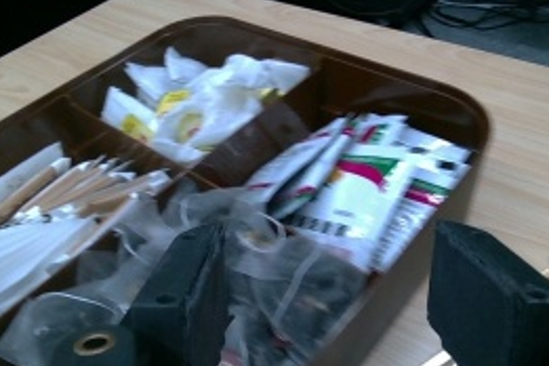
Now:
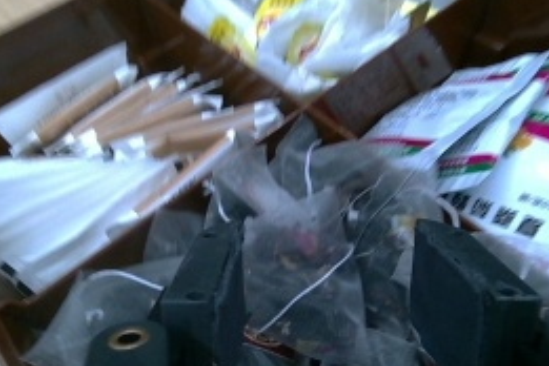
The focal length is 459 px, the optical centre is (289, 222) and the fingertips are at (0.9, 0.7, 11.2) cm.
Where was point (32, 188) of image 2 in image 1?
out of view
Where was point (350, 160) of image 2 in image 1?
[214, 202]
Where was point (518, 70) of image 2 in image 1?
[335, 128]
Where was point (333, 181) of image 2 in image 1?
[200, 216]
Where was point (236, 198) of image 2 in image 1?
[138, 236]
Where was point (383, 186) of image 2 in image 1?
[236, 215]
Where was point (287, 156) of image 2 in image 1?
[173, 205]
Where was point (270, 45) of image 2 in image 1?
[164, 131]
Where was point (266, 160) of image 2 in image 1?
[157, 209]
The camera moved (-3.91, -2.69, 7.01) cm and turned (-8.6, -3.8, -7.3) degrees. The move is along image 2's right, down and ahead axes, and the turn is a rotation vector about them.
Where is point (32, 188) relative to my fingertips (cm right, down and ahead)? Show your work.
In image 1: out of view, so can't triangulate
Depth by eye ~ 16.5 cm
Right of the camera = (x - centre x) * depth / focal length = (32 - 289) * 16.5 / 459 = -9.2 cm
Down from the camera = (y - centre y) * depth / focal length = (188 - 222) * 16.5 / 459 = -1.2 cm
Offset = (right, down, depth) - fingertips = (-9.2, -1.2, 16.5) - (0.9, 0.7, 11.2) = (-10.1, -1.9, 5.3) cm
Would closing now pinch that exact spot? no
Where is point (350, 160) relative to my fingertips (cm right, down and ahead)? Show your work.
In image 1: (214, 202)
Lens distortion: small
Corrected for the turn = (214, 202) rotated by (8.6, 3.8, 7.3) degrees = (251, 125)
Shift in x = 251 - 350 = -99 px
Pixels from centre = 251 - 289 = -38 px
Depth = (focal length * move right - pixels from centre * move ahead) / shift = (459 * (-3.91) - (-38) * 7.01) / (-99) = (-1794.69 - (-266.38)) / (-99) = -1528.31 / (-99) = 15.4 cm
Right of the camera = (x - centre x) * depth / focal length = (350 - 289) * 15.4 / 459 = 2.0 cm
Down from the camera = (y - centre y) * depth / focal length = (160 - 222) * 15.4 / 459 = -2.1 cm
Offset = (right, down, depth) - fingertips = (2.0, -2.1, 15.4) - (0.9, 0.7, 11.2) = (1.1, -2.8, 4.2) cm
Would closing now pinch that exact spot? no
